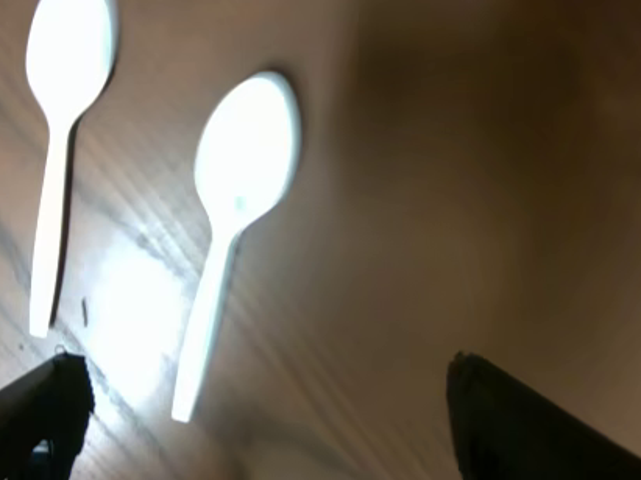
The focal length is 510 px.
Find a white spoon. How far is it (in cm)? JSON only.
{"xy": [250, 141], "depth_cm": 21.2}
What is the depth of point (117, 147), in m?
0.227
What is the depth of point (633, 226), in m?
0.217
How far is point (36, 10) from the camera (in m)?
0.218
